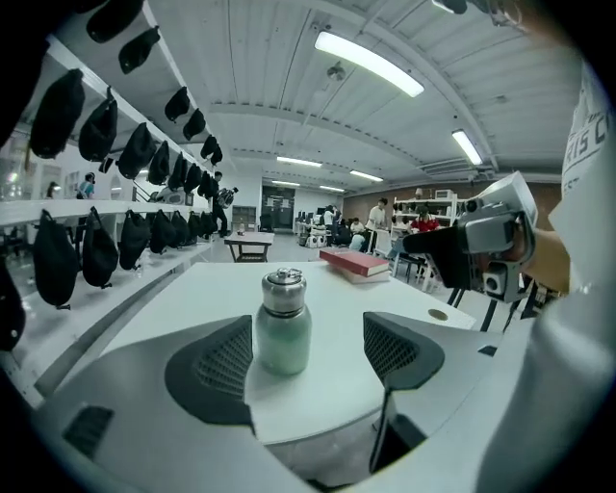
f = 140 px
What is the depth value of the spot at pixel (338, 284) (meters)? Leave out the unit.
0.46
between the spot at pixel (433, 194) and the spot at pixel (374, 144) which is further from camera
spot at pixel (433, 194)
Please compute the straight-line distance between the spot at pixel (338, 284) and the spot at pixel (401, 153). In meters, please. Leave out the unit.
3.87
